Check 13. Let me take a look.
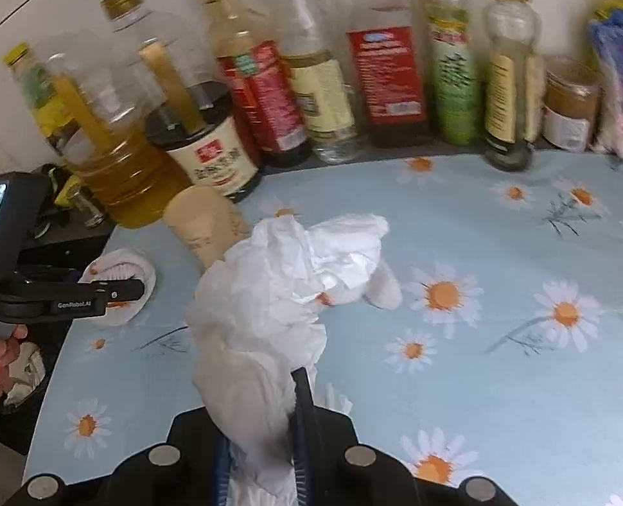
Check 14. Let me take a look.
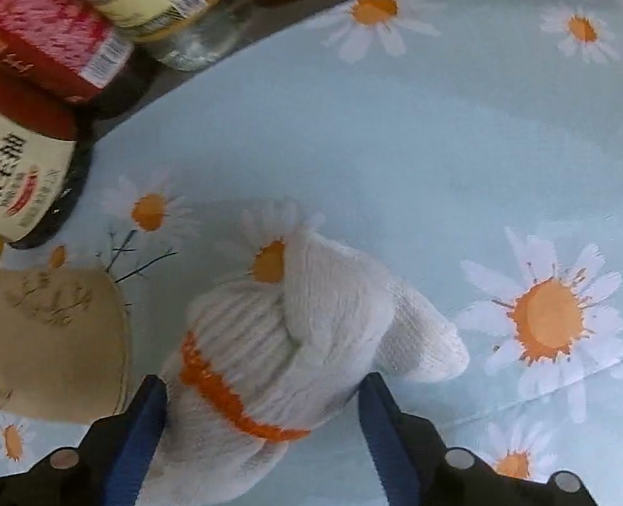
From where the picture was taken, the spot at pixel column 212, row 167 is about 17 centimeters away.
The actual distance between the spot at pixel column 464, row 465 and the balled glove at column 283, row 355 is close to 6 centimeters.
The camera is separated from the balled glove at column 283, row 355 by 10 centimeters.
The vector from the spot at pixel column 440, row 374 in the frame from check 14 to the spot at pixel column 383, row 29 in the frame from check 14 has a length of 15 centimeters.
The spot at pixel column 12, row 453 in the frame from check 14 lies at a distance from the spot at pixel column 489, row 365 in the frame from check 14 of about 28 centimeters.
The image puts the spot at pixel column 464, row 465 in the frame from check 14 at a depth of 7 centimeters.
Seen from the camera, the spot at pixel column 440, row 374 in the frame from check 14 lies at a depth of 12 centimeters.
